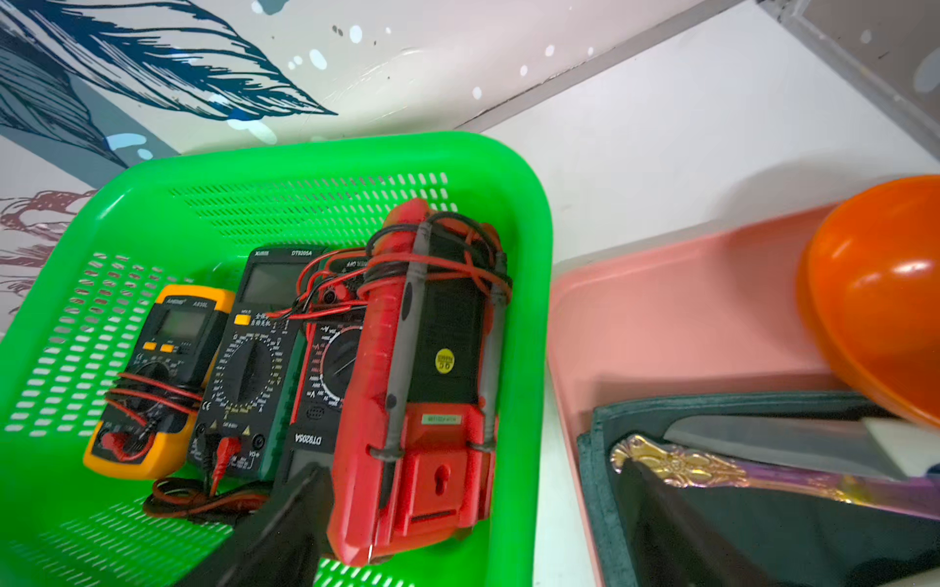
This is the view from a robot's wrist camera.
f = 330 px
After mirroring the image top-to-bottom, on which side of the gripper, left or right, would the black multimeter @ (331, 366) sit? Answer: Left
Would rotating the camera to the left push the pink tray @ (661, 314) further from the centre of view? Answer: Yes
